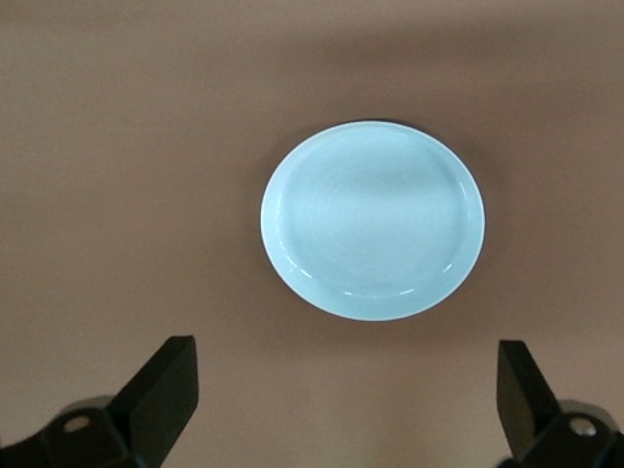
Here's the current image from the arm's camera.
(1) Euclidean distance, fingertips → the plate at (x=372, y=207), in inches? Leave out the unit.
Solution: 10.7
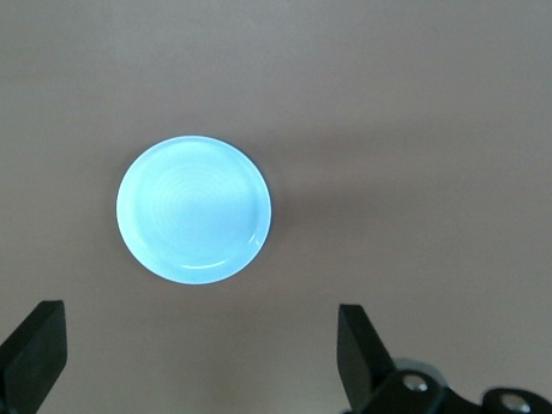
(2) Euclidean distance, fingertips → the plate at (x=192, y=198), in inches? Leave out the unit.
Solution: 16.1
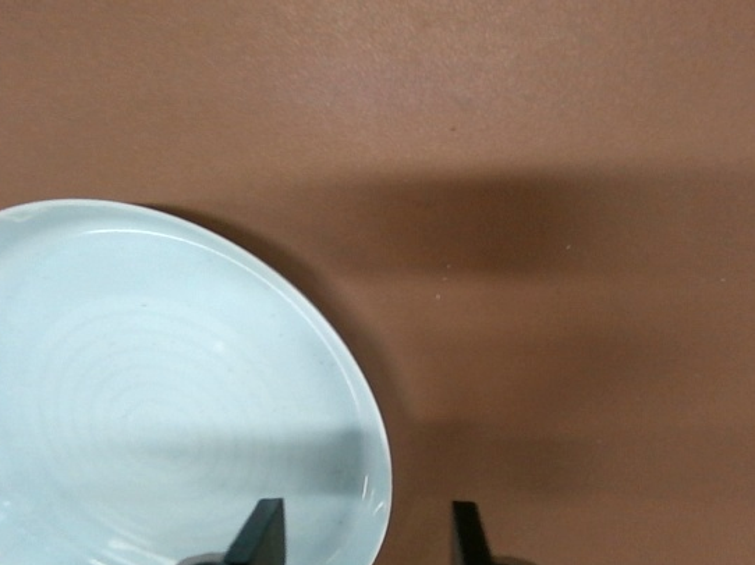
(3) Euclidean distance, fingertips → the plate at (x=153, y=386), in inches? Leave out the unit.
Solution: 4.0
